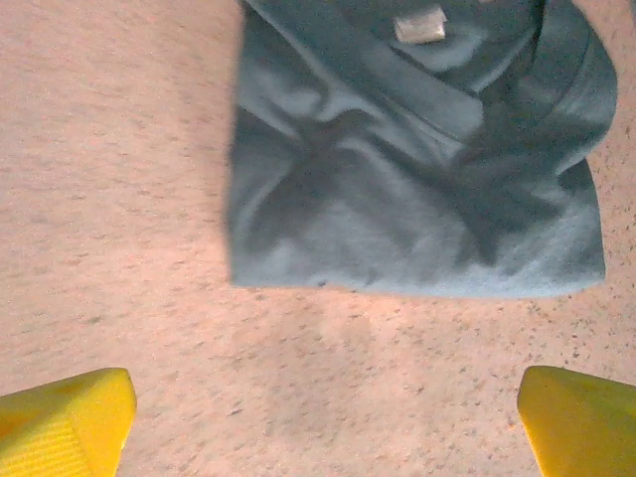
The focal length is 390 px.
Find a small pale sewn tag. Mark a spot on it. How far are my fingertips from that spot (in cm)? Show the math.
Where the fingertips would meet: at (325, 387), depth ≈ 9.3 cm
Small pale sewn tag: at (417, 26), depth ≈ 21.8 cm
Forward = object depth - fingertip depth = 21.8 - 9.3 = 12.5 cm
Right of the fingertips ≈ 5.4 cm
Down from the fingertips ≈ -15.7 cm
Distance = √(forward² + right² + down²) = √(12.5² + 5.4² + (-15.7)²) = 20.8 cm
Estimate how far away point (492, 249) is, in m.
0.21
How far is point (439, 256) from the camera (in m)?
0.21
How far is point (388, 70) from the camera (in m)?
0.21
